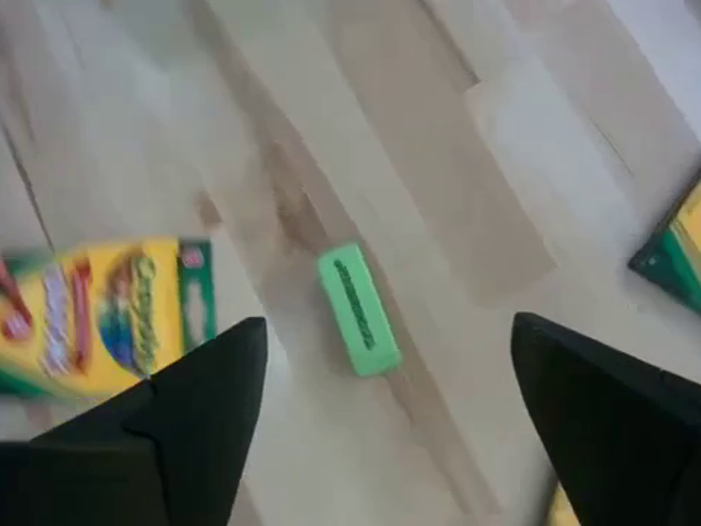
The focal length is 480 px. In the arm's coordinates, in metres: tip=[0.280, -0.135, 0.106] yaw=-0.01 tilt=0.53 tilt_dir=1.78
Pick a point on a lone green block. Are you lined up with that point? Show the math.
Lone green block: at (357, 306)
Spot straight below the gripper: (406, 337)
Error right in the image ≈ -0.022 m
Error up in the image ≈ 0.014 m
Image right, in the arm's axes = (cos(yaw), sin(yaw)) = (cos(-0.01), sin(-0.01)) = (1.000, -0.010)
Image up, in the arm's axes = (-sin(yaw), cos(yaw)) = (0.010, 1.000)
Move = error right * image right + error up * image up = -0.022 * (1.000, -0.010) + 0.014 * (0.010, 1.000) = (-0.022, 0.014) m
New position = tip + move = (0.280, -0.135) + (-0.022, 0.014) = (0.258, -0.121) m
Distance to move = sqrt((-0.022)^2 + 0.014^2) = 0.026 m
Lined up (within 0.02 m)? 0.026 >= 0.02, so no
